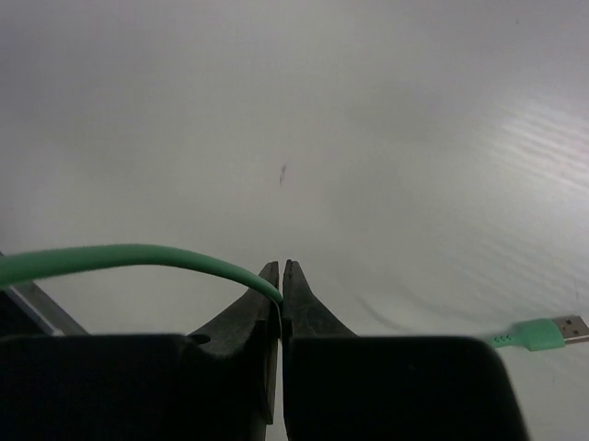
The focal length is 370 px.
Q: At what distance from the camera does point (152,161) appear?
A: I'd say 26.8cm.
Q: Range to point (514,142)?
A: Somewhere near 18.5cm.
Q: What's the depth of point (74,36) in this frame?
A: Around 30.0cm.
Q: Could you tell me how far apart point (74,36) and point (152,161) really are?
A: Around 14.0cm, point to point.
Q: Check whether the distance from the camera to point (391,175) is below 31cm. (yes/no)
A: Yes.
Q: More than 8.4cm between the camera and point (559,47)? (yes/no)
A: Yes.
